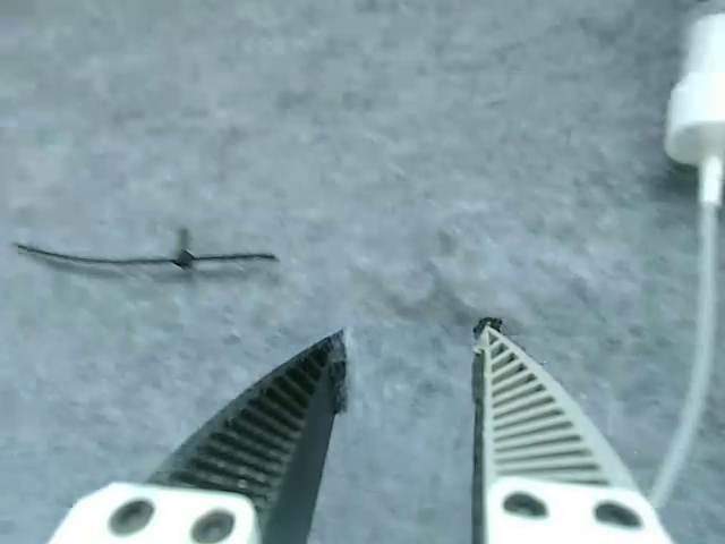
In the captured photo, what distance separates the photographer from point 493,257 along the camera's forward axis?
15.4 cm

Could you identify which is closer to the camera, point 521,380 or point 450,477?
point 521,380

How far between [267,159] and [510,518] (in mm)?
143

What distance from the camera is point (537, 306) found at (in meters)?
0.147

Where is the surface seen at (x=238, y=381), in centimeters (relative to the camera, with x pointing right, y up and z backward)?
(-3.9, -3.6, -16.5)

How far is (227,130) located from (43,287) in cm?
9.1

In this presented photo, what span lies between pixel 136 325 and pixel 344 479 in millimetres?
90

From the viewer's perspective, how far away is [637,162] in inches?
5.94

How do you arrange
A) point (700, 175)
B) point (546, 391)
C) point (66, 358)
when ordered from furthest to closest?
point (66, 358)
point (700, 175)
point (546, 391)

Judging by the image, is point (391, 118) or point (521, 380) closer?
point (521, 380)

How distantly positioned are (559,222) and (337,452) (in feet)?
0.310

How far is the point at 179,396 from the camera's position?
16.9cm

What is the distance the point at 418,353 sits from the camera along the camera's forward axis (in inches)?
5.99

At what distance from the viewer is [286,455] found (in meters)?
0.092

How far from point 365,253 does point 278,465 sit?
3.40 inches

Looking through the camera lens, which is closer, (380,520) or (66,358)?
(380,520)

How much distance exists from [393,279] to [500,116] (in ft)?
0.205

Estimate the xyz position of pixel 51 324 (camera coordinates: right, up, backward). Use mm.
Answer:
(-113, -20, -188)

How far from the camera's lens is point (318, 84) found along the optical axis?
7.22 inches

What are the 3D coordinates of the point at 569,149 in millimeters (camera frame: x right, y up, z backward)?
(63, 37, -156)

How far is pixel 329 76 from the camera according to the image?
183 mm

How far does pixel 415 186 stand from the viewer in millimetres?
166

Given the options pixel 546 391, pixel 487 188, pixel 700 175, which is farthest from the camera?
pixel 487 188
